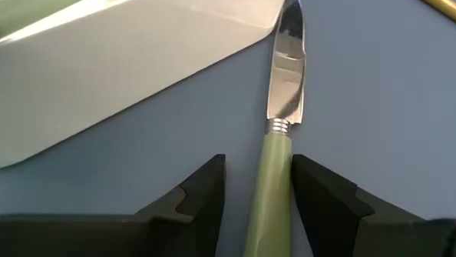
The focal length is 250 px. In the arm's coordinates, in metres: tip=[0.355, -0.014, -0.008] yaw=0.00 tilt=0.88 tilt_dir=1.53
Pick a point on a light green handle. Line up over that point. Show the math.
Light green handle: at (267, 173)
Where the gripper would land: (258, 164)
Error right in the picture ≈ 0.003 m
Error up in the picture ≈ -0.007 m
Picture right, in the arm's axes = (cos(yaw), sin(yaw)) = (cos(0.00), sin(0.00)) = (1.000, 0.000)
Picture up, in the arm's axes = (-sin(yaw), cos(yaw)) = (0.000, 1.000)
Move = error right × picture right + error up × picture up = 0.003 × (1.000, 0.000) + (-0.007) × (0.000, 1.000) = (0.003, -0.007) m
New position = tip + move = (0.355, -0.014) + (0.003, -0.007) = (0.358, -0.021) m
Length of the move = √(0.003² + (-0.007)²) = 0.008 m
Lined up before the move (within 0.02 m)? 0.008 < 0.02, so yes
